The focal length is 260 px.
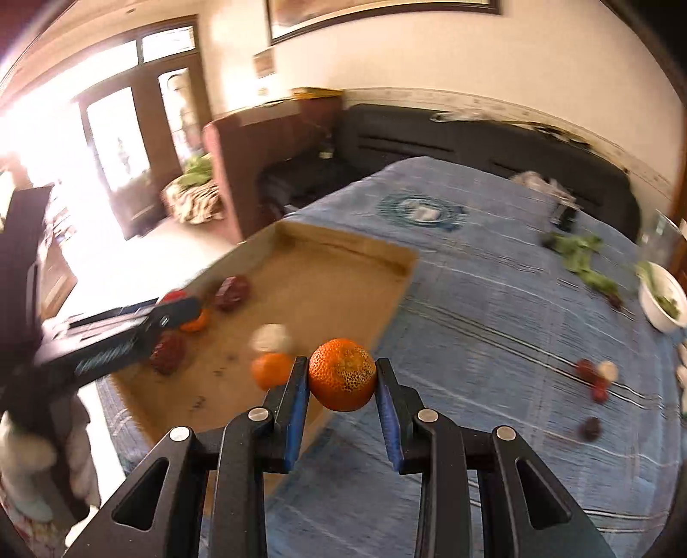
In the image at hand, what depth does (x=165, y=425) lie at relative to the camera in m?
0.174

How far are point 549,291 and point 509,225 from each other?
0.555 feet

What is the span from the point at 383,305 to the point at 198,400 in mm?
202

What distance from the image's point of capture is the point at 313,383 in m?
0.106

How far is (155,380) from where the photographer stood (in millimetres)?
206

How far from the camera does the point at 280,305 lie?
0.278 meters

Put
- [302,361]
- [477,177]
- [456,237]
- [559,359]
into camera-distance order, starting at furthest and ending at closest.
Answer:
[477,177] > [456,237] > [559,359] > [302,361]

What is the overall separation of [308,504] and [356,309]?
0.189 m

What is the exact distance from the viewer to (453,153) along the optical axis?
3.642 feet

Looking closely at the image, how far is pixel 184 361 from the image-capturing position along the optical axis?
0.734 ft

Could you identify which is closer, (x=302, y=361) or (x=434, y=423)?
(x=434, y=423)

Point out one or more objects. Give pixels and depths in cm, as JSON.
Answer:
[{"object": "orange", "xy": [342, 376], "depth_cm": 10.2}, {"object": "blue plaid cloth", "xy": [493, 309], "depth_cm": 25.8}]

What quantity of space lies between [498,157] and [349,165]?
2.936 feet

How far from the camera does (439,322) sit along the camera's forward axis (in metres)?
0.254

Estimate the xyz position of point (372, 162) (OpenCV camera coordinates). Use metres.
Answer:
(0.196, -0.788, 1.415)

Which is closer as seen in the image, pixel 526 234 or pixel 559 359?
pixel 559 359

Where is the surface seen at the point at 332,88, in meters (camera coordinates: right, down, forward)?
(-0.051, -1.561, 1.535)

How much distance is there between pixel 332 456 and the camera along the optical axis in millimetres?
168
